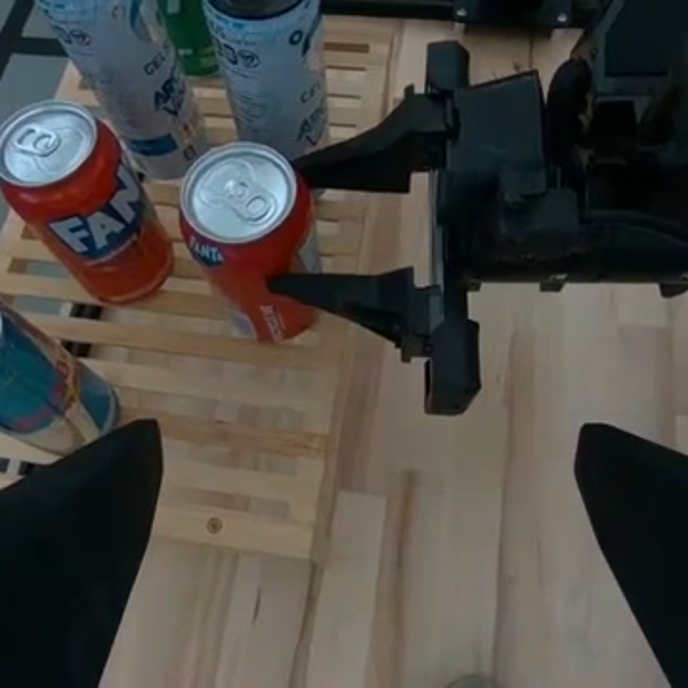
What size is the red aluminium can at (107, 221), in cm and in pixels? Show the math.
Physical size: about 12.5 cm
Endpoints: (13, 114), (162, 284)
Size in the image = sqrt((162 - 13)^2 + (284 - 114)^2) = 226 px
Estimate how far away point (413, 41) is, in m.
0.694
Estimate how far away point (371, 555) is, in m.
0.497
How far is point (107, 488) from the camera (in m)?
0.083
